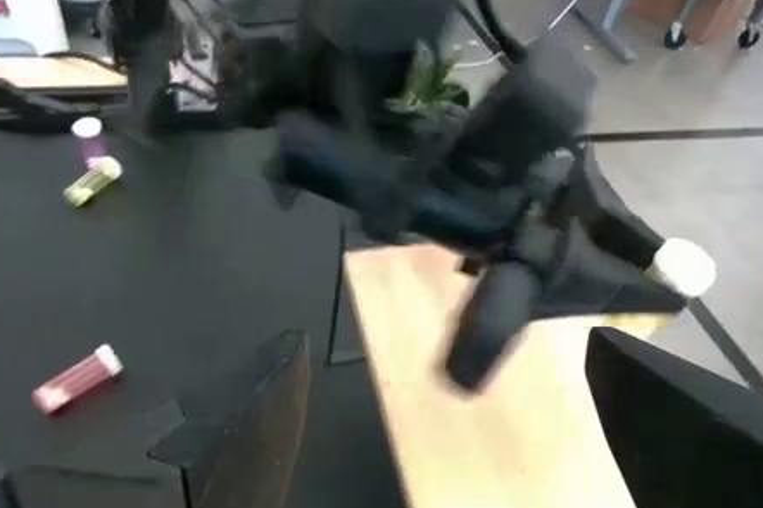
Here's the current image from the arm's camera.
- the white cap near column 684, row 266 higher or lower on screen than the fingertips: higher
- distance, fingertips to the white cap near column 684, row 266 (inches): 8.2
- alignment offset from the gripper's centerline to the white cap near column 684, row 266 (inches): 5.1 to the right / 1.8 down
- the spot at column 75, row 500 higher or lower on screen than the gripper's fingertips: lower
